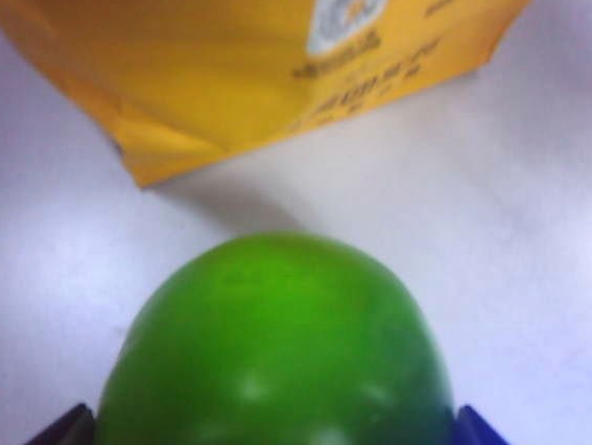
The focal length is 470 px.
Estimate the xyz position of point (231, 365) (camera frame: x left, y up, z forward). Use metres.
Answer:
(0.011, -0.025, 0.083)

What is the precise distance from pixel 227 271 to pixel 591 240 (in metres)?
0.161

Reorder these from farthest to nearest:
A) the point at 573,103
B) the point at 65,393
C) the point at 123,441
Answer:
the point at 573,103, the point at 65,393, the point at 123,441

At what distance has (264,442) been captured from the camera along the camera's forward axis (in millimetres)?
78

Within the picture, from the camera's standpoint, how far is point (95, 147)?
6.45 inches

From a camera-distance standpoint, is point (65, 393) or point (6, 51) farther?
point (6, 51)

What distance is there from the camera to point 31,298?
0.150m

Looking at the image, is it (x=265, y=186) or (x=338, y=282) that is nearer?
(x=338, y=282)

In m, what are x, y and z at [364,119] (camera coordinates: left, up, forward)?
(-0.027, 0.040, 0.183)

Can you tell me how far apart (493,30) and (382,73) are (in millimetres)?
48

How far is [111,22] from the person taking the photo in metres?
0.075

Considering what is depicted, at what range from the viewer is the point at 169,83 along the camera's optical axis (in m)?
0.095

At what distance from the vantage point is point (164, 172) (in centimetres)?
15.8

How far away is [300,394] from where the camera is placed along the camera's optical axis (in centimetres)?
8.1

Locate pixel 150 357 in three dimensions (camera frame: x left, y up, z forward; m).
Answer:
(0.027, -0.025, 0.089)

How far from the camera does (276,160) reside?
0.568 ft

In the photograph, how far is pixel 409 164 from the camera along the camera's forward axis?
182 millimetres

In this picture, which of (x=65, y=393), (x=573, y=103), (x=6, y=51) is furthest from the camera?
(x=573, y=103)

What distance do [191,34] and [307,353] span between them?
0.189ft

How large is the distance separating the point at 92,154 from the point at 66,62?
0.076 m

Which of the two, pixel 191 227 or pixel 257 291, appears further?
pixel 191 227

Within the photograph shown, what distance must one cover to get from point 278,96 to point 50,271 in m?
0.096

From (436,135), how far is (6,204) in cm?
15.4
